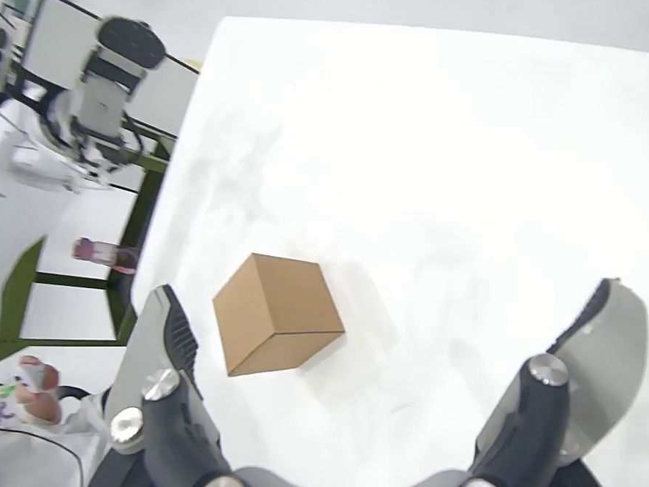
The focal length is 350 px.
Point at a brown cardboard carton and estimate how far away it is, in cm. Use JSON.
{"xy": [275, 310], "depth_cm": 29.2}
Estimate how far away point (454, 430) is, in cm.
25.0
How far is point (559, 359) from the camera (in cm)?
7.5
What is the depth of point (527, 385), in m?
0.072
